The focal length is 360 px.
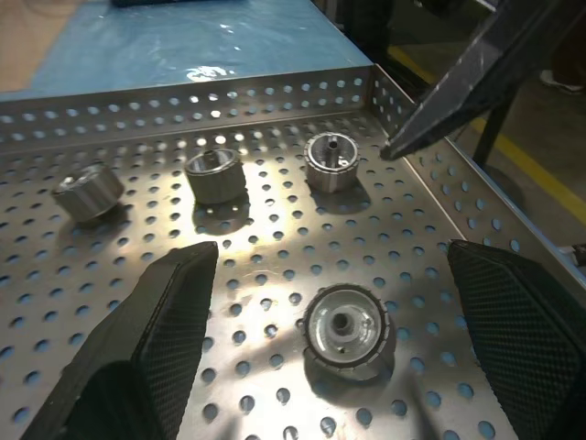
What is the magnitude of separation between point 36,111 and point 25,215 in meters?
0.090

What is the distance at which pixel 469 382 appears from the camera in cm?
14.7

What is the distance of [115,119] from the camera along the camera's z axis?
27.9 cm

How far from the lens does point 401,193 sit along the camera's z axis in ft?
0.759

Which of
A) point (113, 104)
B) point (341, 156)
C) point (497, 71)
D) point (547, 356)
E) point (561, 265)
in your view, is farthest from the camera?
point (113, 104)

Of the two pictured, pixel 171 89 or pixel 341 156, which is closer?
pixel 341 156

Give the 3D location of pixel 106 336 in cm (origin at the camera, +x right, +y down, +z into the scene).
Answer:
(-3.2, 2.0, 6.3)

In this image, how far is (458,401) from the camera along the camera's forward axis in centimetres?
14.3

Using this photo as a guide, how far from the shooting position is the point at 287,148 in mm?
271

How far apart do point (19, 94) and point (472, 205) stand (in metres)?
0.407

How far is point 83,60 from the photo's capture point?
0.402 m

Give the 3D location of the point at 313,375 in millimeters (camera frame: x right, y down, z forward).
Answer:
(10, 64, 152)

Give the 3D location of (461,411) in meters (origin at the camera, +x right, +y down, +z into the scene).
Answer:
(0.067, 0.073, 0.140)

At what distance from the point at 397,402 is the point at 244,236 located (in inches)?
4.56

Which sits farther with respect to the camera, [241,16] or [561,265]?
[241,16]

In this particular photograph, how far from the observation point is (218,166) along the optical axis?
0.226 m

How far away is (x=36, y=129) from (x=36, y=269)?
0.135m

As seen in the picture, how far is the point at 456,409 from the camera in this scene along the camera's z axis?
14.1 cm

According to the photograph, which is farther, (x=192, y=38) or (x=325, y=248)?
(x=192, y=38)

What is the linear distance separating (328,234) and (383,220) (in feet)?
0.115

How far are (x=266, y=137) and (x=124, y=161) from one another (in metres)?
0.107

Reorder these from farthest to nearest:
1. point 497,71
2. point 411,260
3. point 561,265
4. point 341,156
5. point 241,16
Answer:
point 241,16 → point 341,156 → point 411,260 → point 561,265 → point 497,71

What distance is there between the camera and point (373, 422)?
139 millimetres
